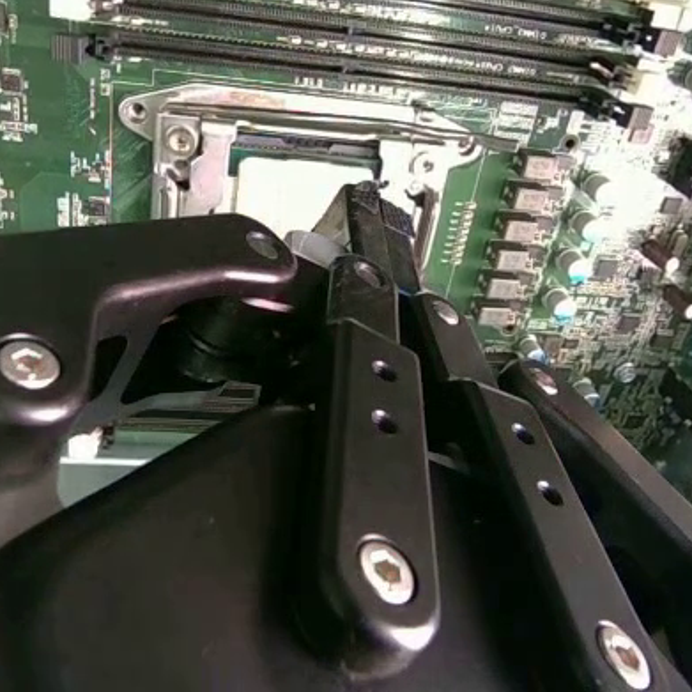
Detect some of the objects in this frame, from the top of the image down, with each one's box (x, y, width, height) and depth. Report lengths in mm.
black expansion slot: [51, 32, 600, 95], 162 mm
silver capacitor: [581, 172, 35, 35], 209 mm
silver capacitor: [570, 209, 39, 35], 214 mm
silver capacitor: [556, 248, 37, 37], 220 mm
silver capacitor: [542, 285, 35, 39], 228 mm
silver capacitor: [517, 334, 32, 29], 239 mm

